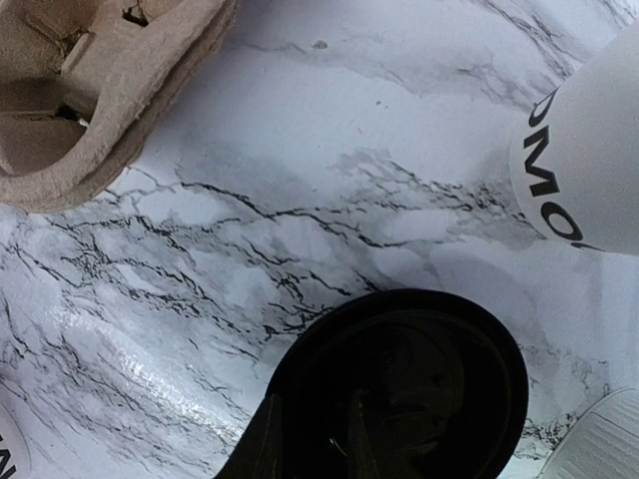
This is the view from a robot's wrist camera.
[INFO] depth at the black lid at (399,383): 10.8cm
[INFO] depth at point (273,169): 12.2cm
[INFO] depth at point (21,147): 7.4cm
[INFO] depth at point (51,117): 9.6cm
